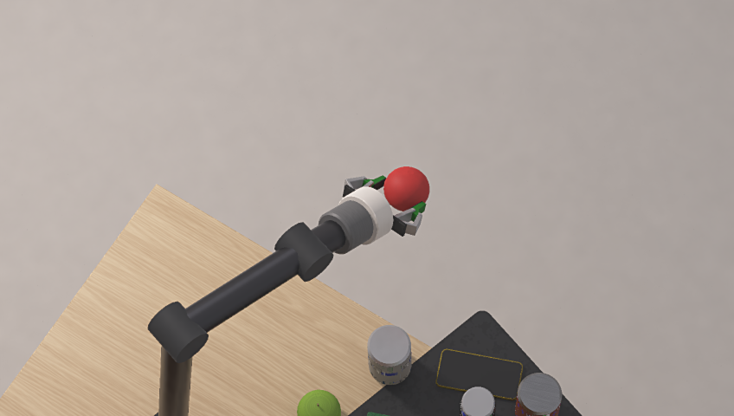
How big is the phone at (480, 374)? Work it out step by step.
True size ≈ 14.1 cm
Edges: (439, 367), (520, 382)
Apparent size = √((520 - 439)² + (382 - 367)²) = 82 px
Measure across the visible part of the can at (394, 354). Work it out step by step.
True size ≈ 7.1 cm
Edges: (368, 354), (410, 354)
Apparent size = 410 - 368 = 42 px
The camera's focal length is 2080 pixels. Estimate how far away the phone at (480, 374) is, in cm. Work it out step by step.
Depth = focal length · true size / apparent size = 2080 · 14.1 / 82 = 357.7 cm
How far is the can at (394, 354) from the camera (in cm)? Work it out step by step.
Depth = focal length · true size / apparent size = 2080 · 7.1 / 42 = 351.6 cm
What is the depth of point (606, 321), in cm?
440.1
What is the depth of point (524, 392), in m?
3.46
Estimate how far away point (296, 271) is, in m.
3.13
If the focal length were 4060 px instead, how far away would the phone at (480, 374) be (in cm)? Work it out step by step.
Depth = focal length · true size / apparent size = 4060 · 14.1 / 82 = 698.1 cm
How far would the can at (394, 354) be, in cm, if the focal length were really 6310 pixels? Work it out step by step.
Depth = focal length · true size / apparent size = 6310 · 7.1 / 42 = 1066.7 cm
